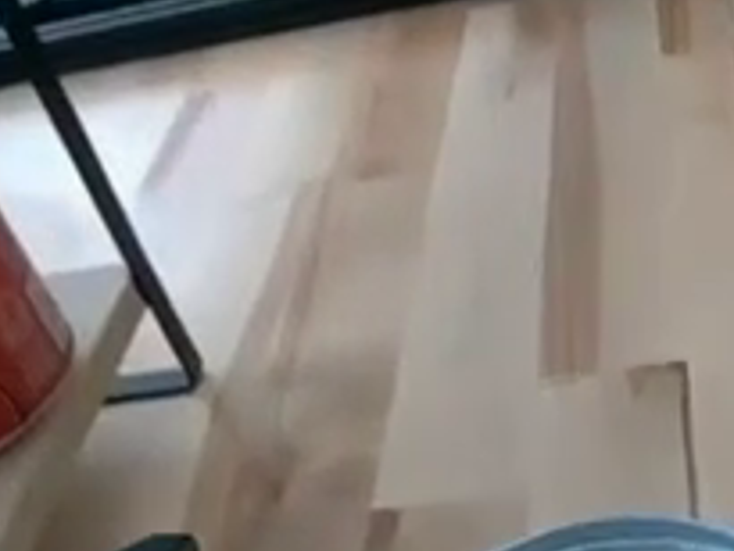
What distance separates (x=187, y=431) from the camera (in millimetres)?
364

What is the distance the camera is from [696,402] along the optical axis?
305 mm

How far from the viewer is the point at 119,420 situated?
14.88 inches

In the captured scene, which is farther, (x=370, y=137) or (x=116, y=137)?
(x=116, y=137)

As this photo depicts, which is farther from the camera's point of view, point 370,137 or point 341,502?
point 370,137

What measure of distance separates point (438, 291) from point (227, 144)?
164mm

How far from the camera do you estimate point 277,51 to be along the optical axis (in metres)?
0.572

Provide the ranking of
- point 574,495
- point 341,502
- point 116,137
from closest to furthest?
point 574,495 → point 341,502 → point 116,137

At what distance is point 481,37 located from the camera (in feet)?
1.710

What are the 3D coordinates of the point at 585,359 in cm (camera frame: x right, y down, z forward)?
(6.4, 2.4, 33.3)

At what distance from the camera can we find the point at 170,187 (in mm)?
493

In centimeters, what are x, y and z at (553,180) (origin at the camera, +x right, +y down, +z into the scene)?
(6.7, -3.4, 41.5)

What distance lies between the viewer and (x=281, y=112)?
0.519m

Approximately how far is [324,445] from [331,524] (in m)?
0.032

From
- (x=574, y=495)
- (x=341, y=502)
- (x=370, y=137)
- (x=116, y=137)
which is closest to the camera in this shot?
(x=574, y=495)

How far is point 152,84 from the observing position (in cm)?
58.2

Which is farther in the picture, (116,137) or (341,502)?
(116,137)

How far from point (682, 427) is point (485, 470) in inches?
2.13

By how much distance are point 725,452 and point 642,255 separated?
0.092 m

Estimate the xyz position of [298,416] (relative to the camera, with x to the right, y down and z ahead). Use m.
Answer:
(-0.019, 0.043, 0.352)

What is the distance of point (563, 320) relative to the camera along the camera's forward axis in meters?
0.350

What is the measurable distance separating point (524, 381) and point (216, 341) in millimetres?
114

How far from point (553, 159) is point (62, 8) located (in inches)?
13.27
